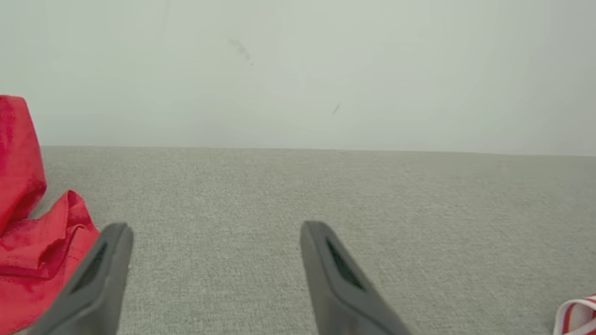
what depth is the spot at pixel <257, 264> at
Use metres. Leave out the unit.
0.287
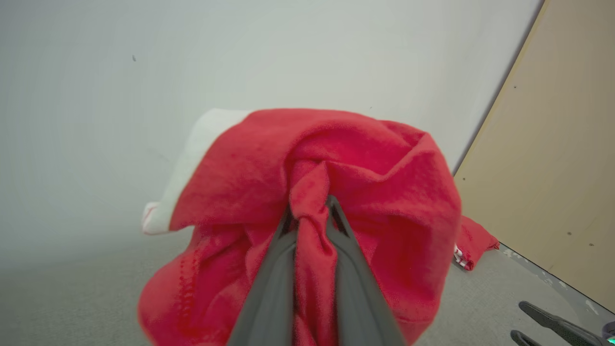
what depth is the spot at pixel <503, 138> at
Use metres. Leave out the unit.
1.141
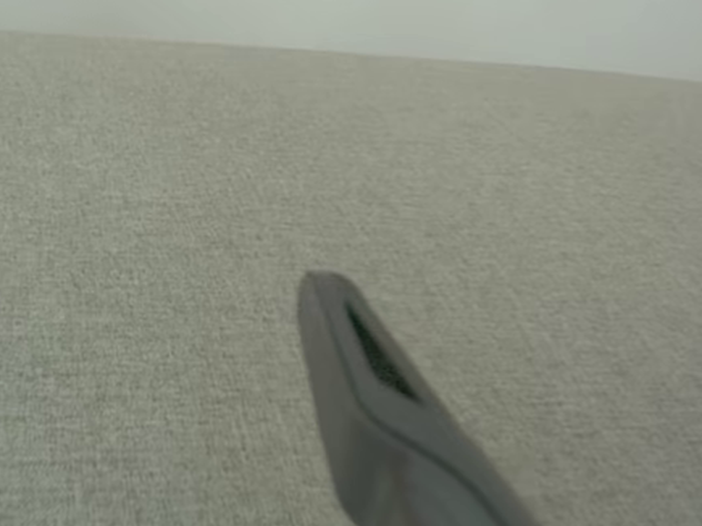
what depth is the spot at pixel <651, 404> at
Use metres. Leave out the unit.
0.274
